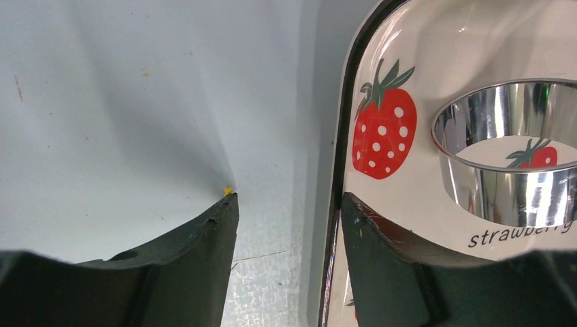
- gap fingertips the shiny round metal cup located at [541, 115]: 170 mm
